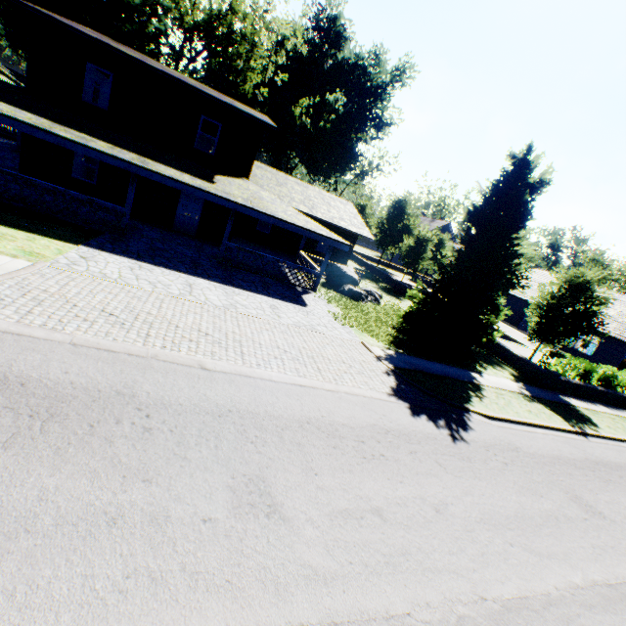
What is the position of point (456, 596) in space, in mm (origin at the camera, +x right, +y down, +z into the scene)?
(1874, 3704, 4094)

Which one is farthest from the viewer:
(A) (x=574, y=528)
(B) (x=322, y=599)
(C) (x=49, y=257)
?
(C) (x=49, y=257)

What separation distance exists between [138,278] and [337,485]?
8.37 metres

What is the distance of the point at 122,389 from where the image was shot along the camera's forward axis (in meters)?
5.21

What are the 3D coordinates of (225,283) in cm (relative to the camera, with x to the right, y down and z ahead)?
(-347, -118, 1241)

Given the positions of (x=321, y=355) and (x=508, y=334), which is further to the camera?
(x=508, y=334)

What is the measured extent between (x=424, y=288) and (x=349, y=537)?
1322 centimetres

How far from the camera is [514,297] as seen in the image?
131 ft

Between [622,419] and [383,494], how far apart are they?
58.9 feet

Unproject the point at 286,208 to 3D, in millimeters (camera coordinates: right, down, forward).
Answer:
(-1362, -5273, 15844)

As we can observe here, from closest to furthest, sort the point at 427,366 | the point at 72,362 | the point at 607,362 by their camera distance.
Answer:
the point at 72,362, the point at 427,366, the point at 607,362

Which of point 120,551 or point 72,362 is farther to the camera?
point 72,362

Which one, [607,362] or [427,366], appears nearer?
[427,366]

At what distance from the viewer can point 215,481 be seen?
4312 mm

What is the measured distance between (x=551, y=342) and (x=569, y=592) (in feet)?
53.3

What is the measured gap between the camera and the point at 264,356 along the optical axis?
7977mm

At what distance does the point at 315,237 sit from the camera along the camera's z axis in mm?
14789

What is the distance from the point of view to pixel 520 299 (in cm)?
3866

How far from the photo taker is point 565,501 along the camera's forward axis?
7137 mm

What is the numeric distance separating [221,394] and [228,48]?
143 feet

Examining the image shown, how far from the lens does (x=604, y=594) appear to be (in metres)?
5.05

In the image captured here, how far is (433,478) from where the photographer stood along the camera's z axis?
6098 mm

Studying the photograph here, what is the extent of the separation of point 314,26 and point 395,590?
241 ft
